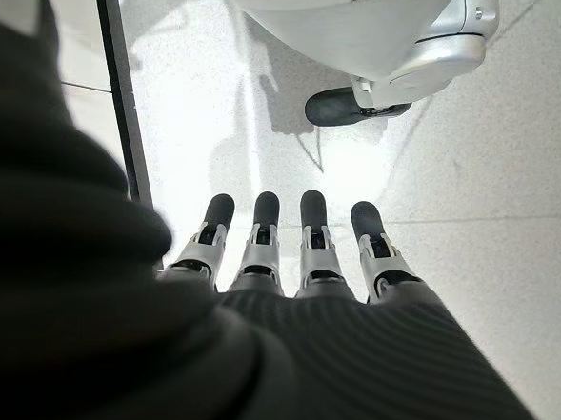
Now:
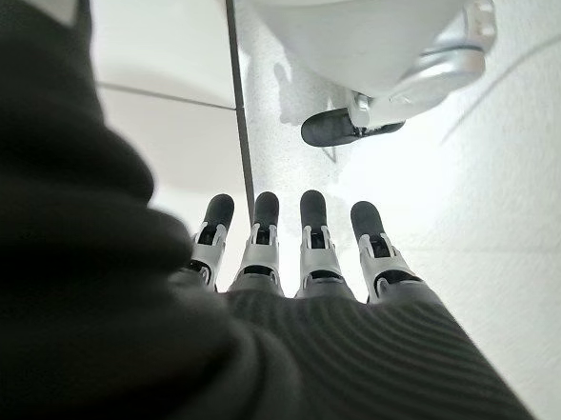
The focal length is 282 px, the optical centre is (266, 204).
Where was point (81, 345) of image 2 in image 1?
on the gripper
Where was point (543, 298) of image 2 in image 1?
[420, 267]
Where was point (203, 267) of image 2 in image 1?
on the gripper
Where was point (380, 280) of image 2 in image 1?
on the gripper
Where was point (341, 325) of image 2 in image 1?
on the gripper
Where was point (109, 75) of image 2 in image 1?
out of view
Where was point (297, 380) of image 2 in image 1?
on the gripper
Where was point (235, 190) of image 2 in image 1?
hidden
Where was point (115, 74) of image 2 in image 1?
out of view
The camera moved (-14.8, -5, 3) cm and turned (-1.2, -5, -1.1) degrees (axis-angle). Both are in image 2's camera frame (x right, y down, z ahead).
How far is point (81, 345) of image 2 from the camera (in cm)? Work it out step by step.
Match in image 1: it moves with the camera, so can't triangulate
Depth: about 4.4 cm
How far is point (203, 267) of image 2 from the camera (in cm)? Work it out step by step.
Match in image 1: it moves with the camera, so can't triangulate
Depth: about 9.4 cm
